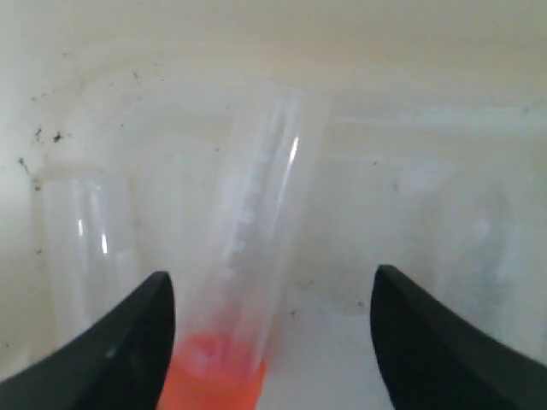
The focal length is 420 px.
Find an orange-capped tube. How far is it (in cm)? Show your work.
Pixel: (226, 313)
Edges: (204, 243), (286, 263)
Size in the image = √((286 - 204)² + (263 - 243)²) = 84 px
Physical size ≈ 3.0 cm
Depth = focal length · physical size / size in the image = 420 · 3.0 / 84 = 15.0 cm
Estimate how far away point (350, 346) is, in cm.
14.3
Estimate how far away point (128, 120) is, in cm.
15.3
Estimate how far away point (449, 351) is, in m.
0.076
